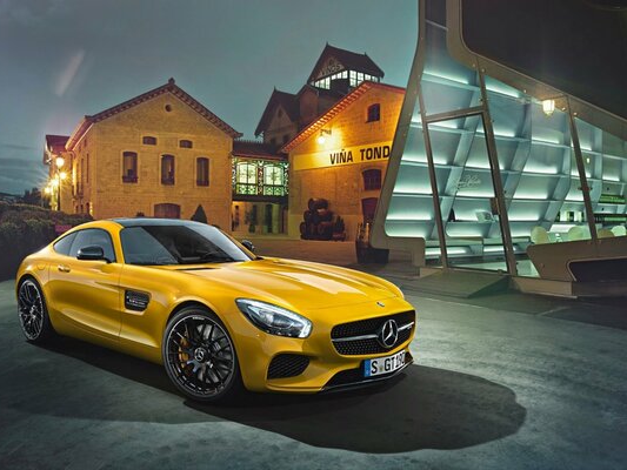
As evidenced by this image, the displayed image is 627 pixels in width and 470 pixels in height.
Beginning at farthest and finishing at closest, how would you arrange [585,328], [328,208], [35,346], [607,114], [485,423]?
[328,208]
[607,114]
[585,328]
[35,346]
[485,423]

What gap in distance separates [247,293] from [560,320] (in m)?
5.53

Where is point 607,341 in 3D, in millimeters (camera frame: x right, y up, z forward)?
(3481, -1260, 6587)

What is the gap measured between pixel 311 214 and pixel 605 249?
2268 cm

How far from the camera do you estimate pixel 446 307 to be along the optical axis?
358 inches

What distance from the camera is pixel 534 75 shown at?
10063 millimetres

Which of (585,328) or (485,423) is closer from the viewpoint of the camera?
(485,423)

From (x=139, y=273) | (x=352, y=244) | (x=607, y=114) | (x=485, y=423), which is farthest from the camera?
(x=352, y=244)

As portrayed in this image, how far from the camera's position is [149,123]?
121 ft

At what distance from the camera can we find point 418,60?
1178 centimetres

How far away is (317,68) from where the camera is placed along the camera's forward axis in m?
53.1

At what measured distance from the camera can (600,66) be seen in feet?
35.6

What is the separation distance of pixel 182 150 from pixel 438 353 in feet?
112

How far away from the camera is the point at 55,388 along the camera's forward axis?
4652 millimetres

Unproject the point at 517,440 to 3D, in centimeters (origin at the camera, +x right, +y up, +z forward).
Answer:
(131, -132, 359)

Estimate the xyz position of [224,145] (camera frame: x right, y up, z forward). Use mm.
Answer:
(-6273, 6320, 39556)

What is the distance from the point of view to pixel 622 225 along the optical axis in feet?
33.0

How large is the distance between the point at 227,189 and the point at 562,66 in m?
30.8

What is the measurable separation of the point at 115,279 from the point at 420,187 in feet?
29.6

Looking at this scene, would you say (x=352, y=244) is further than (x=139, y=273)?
Yes

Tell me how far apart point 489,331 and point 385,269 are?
7.96m

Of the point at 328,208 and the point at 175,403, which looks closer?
the point at 175,403

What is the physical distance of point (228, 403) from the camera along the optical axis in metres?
4.14
